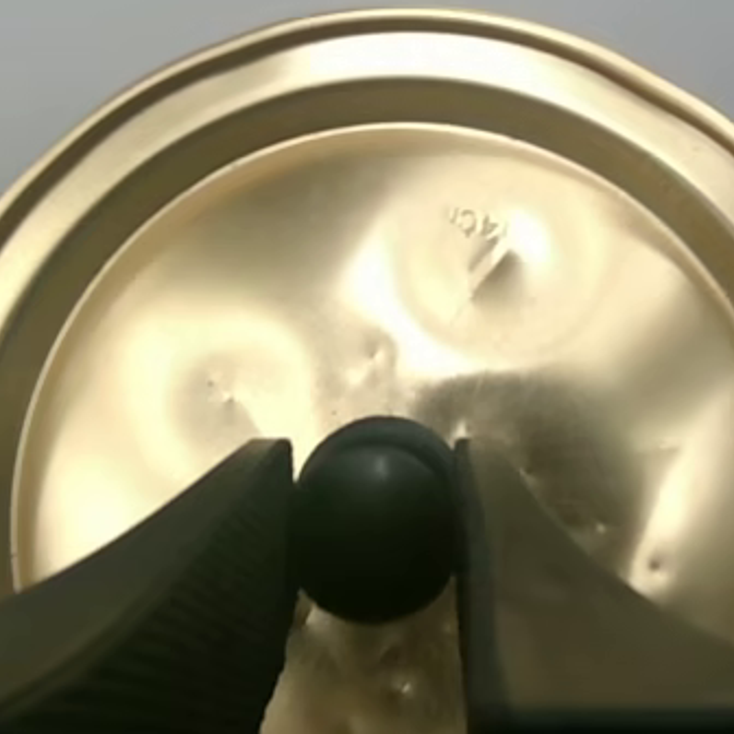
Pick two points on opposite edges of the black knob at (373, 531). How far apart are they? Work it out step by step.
Physical size ≈ 2.9 cm
Edge pixels: (373, 418), (373, 621)
Size in the image = 621 - 418 = 203 px
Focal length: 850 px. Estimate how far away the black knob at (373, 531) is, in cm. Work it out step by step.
Depth = focal length × physical size / size in the image = 850 × 2.9 / 203 = 12.1 cm
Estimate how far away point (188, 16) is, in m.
0.29
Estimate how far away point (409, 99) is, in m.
0.15
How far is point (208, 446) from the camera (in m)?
0.15
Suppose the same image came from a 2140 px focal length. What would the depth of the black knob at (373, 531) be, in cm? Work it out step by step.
Depth = focal length × physical size / size in the image = 2140 × 2.9 / 203 = 30.6 cm
